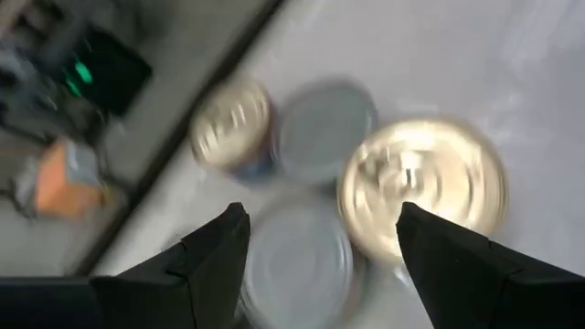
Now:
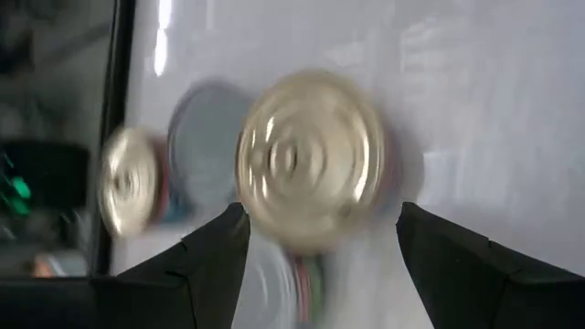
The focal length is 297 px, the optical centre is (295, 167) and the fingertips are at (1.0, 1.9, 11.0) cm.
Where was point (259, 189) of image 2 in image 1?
[357, 196]
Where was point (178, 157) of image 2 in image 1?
[286, 132]
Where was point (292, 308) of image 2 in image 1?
[346, 294]
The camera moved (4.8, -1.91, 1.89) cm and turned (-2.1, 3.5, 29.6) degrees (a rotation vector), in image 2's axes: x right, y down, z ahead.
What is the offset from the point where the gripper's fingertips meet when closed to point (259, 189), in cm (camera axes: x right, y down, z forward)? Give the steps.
Same point in image 1: (357, 196)
Lens distortion: small
Corrected for the turn = (357, 196) rotated by (2.1, -3.5, -29.6) degrees = (342, 156)
Disparity in x = 342 − 259 = 83 px
Pixels from centre = 342 − 295 = 47 px
Depth = (focal length × move right − pixels from centre × move ahead) ÷ disparity = (297 × 4.8 − 47 × 1.89) ÷ 83 = (1425.6 − 88.83) ÷ 83 = 1336.77 ÷ 83 = 16.1 cm
Right of the camera = (x − centre x) × depth ÷ focal length = (259 − 295) × 16.1 ÷ 297 = -2.0 cm
Down from the camera = (y − centre y) × depth ÷ focal length = (189 − 167) × 16.1 ÷ 297 = 1.2 cm
From the fingertips = (right, down, depth) − fingertips = (-2.0, 1.2, 16.1) − (1.0, 1.9, 11.0) = (-3.0, -0.7, 5.1) cm
Between the fingers? no
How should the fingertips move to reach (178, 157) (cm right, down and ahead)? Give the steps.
Same point in image 1: (286, 132)
Lens distortion: small
Corrected for the turn = (286, 132) rotated by (2.1, -3.5, -29.6) degrees = (249, 135)
Disparity in x = 249 − 178 = 71 px
Pixels from centre = 249 − 295 = -46 px
Depth = (focal length × move right − pixels from centre × move ahead) ÷ disparity = (297 × 4.8 − (-46) × 1.89) ÷ 71 = (1425.6 − (-86.94)) ÷ 71 = 1512.54 ÷ 71 = 21.3 cm
Right of the camera = (x − centre x) × depth ÷ focal length = (178 − 295) × 21.3 ÷ 297 = -8.4 cm
Down from the camera = (y − centre y) × depth ÷ focal length = (157 − 167) × 21.3 ÷ 297 = -0.7 cm
From the fingertips = (right, down, depth) − fingertips = (-8.4, -0.7, 21.3) − (1.0, 1.9, 11.0) = (-9.4, -2.6, 10.3) cm
Between the fingers? no
